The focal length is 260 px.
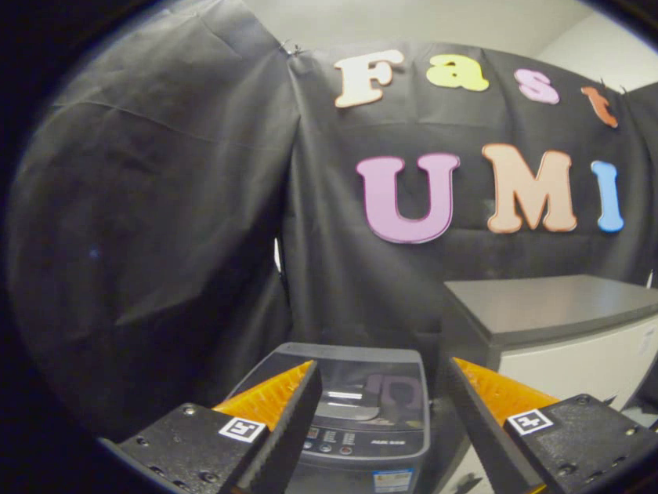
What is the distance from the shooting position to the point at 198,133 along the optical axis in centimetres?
45.3

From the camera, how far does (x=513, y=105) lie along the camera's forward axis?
1.579 feet

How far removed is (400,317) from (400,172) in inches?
16.19

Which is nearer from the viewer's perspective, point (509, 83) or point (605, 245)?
point (605, 245)

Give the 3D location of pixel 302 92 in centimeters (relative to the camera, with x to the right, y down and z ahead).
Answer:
(-11.4, -54.5, 66.4)

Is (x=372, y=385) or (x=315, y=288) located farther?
(x=315, y=288)

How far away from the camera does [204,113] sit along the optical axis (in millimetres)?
450

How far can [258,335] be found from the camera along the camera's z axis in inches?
24.64

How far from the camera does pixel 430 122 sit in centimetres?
55.7

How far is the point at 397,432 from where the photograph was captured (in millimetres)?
316

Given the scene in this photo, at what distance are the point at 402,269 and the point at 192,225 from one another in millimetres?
483

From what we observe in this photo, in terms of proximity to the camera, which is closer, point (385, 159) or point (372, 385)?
point (372, 385)

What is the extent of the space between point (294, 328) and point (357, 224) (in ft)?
1.196

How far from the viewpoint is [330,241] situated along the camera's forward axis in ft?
2.114

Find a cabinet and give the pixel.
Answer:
(567, 336)

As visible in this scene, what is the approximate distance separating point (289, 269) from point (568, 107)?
105.0 cm

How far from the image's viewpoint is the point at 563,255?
0.443m

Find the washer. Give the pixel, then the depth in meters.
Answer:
[363,437], 0.318 meters

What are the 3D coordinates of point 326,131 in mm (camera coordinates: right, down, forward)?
(-24, -363, 644)
